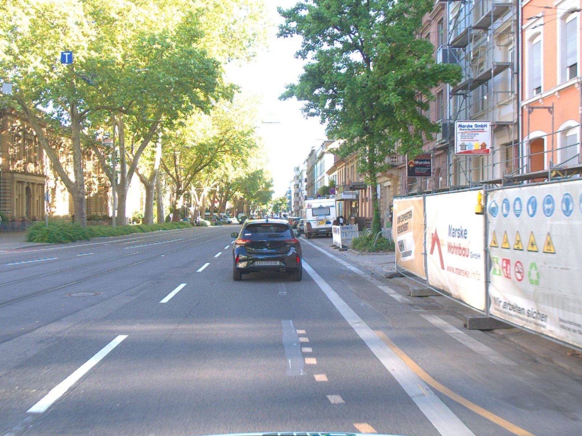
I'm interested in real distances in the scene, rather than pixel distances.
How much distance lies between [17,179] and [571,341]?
53.0 metres

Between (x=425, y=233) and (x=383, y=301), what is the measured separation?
6.53 feet

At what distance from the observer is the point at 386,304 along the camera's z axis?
35.6ft

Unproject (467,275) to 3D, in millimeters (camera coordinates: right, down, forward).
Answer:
(2835, 890, 9517)

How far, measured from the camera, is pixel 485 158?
25484mm

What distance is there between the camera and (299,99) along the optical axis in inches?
1009

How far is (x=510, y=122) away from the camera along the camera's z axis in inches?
826

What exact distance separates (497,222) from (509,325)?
1.43m

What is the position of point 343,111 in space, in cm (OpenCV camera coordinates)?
(229, -446, 2579)

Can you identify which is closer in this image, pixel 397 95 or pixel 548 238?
pixel 548 238

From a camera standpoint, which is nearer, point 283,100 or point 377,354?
point 377,354

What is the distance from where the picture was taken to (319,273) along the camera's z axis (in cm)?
1639

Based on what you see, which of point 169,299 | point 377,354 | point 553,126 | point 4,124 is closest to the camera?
point 377,354

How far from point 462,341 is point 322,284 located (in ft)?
20.6

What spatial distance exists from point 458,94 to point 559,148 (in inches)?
412

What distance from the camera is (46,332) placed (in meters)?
7.83

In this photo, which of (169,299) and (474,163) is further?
(474,163)

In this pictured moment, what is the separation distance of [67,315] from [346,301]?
488 centimetres

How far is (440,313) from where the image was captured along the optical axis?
32.4 ft

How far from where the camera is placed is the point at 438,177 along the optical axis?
32.2m

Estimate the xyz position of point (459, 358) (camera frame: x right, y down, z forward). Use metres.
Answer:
(1.89, 1.50, 6.64)

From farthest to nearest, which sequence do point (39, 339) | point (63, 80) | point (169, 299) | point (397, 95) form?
1. point (63, 80)
2. point (397, 95)
3. point (169, 299)
4. point (39, 339)

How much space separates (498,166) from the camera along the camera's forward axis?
23302 mm
